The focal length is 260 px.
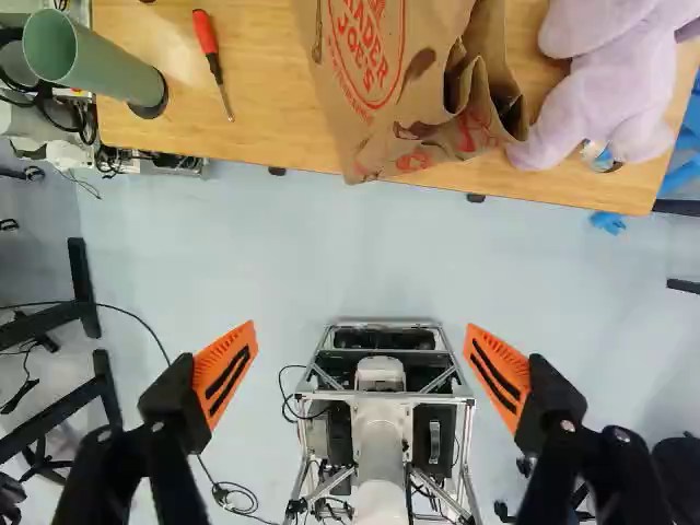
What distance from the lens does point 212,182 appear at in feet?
3.933

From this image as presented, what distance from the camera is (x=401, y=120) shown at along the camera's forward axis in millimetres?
207

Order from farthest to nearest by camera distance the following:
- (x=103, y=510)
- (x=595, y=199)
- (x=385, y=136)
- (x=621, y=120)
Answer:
(x=595, y=199) > (x=621, y=120) > (x=385, y=136) > (x=103, y=510)

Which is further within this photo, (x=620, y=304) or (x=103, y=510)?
(x=620, y=304)

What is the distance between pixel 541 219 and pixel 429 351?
2.541ft

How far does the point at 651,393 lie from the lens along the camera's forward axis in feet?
4.371

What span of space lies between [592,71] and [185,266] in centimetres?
157.5

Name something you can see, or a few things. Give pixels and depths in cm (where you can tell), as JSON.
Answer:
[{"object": "red screwdriver", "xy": [209, 46], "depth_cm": 43.0}, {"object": "bag", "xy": [405, 82]}]

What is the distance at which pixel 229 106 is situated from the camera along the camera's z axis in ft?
1.556

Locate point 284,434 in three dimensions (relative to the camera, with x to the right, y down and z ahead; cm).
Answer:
(-45.2, 97.4, 157.4)

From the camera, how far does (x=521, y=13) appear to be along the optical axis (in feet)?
1.299

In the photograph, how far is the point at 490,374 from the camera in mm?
145

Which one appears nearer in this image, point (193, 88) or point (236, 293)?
point (193, 88)

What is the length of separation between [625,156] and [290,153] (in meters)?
0.537

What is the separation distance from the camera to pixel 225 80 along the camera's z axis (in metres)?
0.463

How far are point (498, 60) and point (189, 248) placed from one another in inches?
58.09

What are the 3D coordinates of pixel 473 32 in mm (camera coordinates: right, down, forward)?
(74, -157, 165)

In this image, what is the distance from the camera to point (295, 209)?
120.6cm
